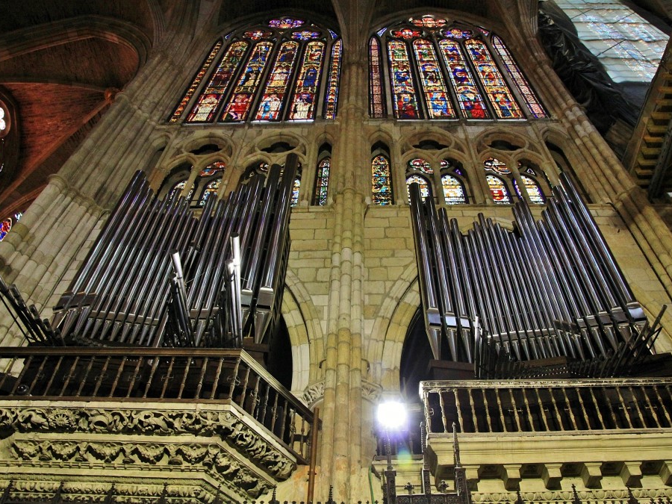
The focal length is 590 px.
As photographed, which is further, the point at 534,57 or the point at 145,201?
the point at 534,57

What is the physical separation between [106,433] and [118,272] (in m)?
2.79

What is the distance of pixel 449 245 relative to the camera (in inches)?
340

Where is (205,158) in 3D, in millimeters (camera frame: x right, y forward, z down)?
(-2805, 12693, -2011)

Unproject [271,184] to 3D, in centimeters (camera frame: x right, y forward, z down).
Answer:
(-107, 977, -112)

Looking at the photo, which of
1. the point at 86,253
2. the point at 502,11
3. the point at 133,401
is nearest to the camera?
the point at 133,401

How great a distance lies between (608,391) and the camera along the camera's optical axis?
20.2 ft

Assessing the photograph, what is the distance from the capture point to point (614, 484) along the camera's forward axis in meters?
5.70

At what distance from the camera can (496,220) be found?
10.2m

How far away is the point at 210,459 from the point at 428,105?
36.7 feet

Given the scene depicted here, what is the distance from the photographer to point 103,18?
17.5 meters

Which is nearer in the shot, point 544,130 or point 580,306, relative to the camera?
point 580,306

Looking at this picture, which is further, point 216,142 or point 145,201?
point 216,142

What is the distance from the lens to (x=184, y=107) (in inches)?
576

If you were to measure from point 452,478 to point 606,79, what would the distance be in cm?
1234

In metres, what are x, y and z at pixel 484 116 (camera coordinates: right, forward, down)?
(3.55, 13.95, -3.26)

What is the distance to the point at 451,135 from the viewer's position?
13055 millimetres

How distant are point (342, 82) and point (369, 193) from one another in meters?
4.36

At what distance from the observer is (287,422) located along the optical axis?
6.51 meters

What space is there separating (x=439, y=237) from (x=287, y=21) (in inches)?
516

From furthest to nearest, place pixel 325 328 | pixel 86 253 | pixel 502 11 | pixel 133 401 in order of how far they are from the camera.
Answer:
pixel 502 11
pixel 86 253
pixel 325 328
pixel 133 401

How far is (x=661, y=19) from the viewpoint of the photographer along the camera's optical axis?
18705 millimetres

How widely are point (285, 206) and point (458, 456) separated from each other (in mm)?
5250
